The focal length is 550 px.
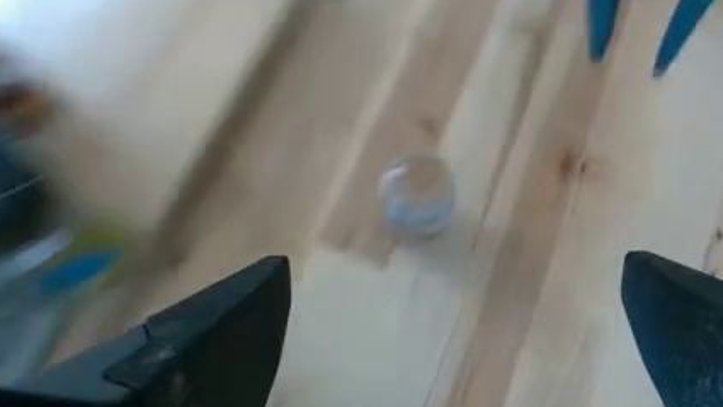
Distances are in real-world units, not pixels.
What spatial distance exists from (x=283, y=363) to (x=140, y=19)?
0.220 m

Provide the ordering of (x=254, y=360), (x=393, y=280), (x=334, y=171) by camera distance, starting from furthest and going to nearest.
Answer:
1. (x=334, y=171)
2. (x=393, y=280)
3. (x=254, y=360)

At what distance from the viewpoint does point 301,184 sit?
34.3cm

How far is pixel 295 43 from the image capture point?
38.0 cm

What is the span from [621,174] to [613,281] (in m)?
0.070

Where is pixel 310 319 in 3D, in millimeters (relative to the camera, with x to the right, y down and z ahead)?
(-28, 65, 314)

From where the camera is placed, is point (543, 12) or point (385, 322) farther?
point (543, 12)

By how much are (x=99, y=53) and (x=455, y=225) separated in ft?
0.762

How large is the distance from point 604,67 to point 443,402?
24.5 centimetres

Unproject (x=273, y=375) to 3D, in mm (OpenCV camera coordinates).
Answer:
(-15, 30, 100)

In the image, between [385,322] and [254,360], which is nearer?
[254,360]

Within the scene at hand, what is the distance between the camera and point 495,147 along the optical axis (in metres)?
0.347

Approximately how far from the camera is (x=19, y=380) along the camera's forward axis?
0.827 feet

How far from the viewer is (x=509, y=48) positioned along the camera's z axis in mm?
373

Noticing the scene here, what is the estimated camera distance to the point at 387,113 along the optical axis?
0.358 metres

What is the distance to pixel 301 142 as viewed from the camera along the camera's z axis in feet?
1.157

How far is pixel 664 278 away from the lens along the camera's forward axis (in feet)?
0.287
